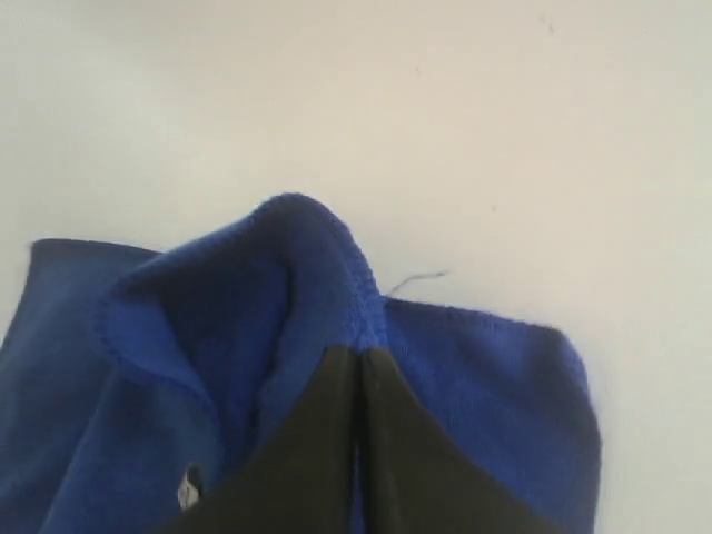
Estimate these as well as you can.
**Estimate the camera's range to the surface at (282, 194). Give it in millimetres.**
272 millimetres

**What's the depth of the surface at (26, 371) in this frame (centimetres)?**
27.3 centimetres

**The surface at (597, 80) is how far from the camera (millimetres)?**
242 millimetres

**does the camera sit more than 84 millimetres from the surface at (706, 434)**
yes

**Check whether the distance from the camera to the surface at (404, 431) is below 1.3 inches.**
no

